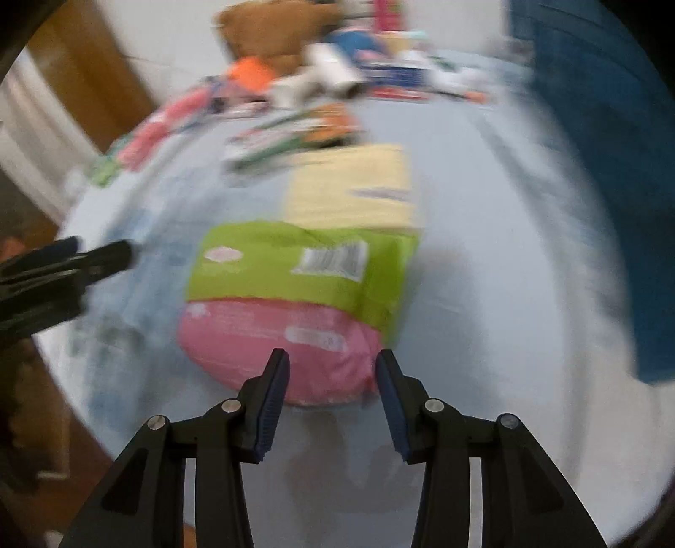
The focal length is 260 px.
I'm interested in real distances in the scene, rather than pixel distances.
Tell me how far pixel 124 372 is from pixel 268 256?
0.677ft

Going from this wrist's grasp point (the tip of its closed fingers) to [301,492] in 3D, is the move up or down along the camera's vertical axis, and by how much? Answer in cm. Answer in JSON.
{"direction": "down", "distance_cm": 9.3}

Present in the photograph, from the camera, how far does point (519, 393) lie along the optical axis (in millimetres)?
127

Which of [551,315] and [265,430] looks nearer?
[265,430]

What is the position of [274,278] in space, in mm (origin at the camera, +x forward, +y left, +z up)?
(140, 31, 5)

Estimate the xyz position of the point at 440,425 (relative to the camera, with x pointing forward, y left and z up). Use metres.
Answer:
(0.065, -0.032, -0.041)

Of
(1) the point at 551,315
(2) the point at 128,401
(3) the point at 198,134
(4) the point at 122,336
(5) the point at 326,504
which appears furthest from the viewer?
(3) the point at 198,134

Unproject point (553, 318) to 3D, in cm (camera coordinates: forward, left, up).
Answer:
(14.0, -16.5, -2.3)

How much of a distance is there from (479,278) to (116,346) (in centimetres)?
35.1

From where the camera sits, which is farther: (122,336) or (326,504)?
(122,336)

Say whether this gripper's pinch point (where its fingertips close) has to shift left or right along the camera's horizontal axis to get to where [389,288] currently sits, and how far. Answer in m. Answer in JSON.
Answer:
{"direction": "right", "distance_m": 0.031}

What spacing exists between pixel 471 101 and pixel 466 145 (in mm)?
141

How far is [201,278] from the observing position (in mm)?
154

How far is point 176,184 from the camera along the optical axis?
12.14 inches

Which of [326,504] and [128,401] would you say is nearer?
[326,504]

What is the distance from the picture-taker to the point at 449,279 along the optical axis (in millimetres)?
172

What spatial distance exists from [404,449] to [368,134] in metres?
0.301

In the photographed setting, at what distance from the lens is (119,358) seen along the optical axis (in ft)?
0.655

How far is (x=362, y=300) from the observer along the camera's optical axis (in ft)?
0.447

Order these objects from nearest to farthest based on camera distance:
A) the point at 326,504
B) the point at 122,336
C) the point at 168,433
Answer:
the point at 168,433, the point at 326,504, the point at 122,336

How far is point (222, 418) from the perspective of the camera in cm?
6.9

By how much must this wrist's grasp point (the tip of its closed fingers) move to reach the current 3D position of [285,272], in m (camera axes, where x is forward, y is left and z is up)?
(0.012, 0.027, 0.045)

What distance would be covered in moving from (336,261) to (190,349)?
10.5cm

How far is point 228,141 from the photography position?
328mm

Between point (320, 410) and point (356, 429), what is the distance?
25mm

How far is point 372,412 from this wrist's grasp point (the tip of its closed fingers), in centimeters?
4.7

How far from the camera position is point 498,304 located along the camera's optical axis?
0.512ft
